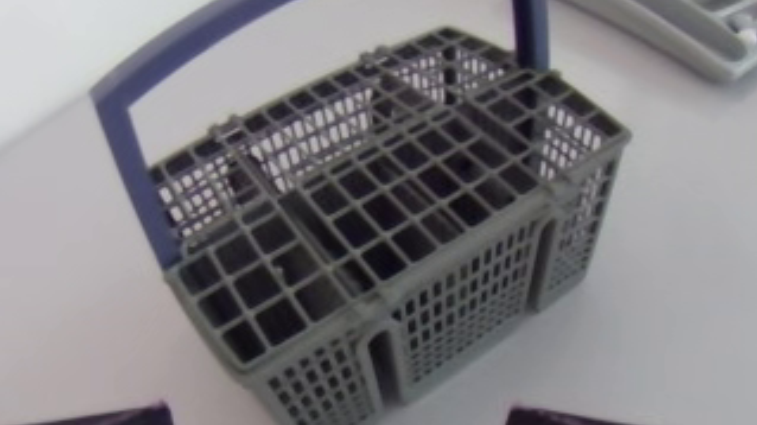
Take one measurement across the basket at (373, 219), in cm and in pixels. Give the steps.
Actual size ~ 18.1 cm
Edge pixels: (316, 82), (486, 347)
Apparent size = sqrt((486 - 316)**2 + (347 - 82)**2) = 315 px
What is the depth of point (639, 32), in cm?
46.7
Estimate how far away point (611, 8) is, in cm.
47.9
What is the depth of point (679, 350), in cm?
28.3
